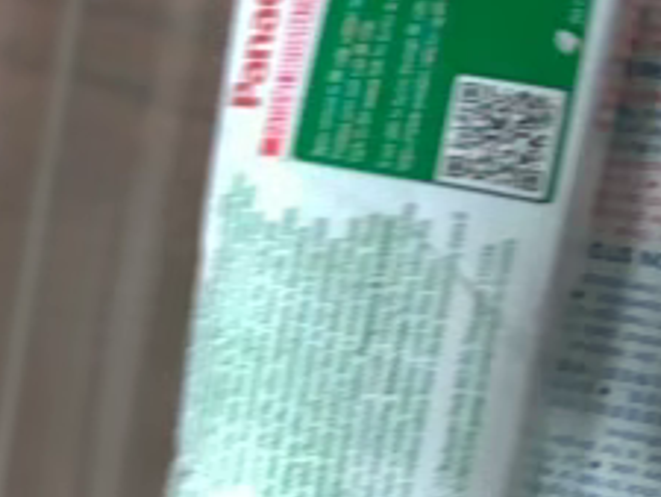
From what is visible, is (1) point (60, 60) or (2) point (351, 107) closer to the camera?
(2) point (351, 107)

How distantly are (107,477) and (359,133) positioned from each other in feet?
0.333

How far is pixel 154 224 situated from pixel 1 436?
5.8cm

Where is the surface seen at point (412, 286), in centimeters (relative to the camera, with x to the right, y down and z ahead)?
(1.2, 0.6, 13.5)

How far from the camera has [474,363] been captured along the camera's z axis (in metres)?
0.131

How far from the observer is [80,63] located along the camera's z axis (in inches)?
8.40

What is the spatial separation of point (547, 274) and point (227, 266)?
1.92 inches

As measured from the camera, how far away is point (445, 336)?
0.434 feet

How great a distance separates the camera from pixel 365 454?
0.136 meters

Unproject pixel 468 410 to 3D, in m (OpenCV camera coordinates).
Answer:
(0.019, 0.023, 0.130)

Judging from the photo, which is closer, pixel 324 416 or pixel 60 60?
pixel 324 416

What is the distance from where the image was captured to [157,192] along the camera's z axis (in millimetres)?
203

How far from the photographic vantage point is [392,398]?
0.442 ft

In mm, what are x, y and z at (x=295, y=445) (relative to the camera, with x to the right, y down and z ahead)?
(-5, 29, 140)

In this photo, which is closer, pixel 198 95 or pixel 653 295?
pixel 653 295

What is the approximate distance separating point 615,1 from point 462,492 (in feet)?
0.231

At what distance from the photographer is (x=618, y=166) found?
0.128 m

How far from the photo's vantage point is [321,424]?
13.9 cm

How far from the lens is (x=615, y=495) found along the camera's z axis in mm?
124

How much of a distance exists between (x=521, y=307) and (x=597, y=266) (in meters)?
0.012
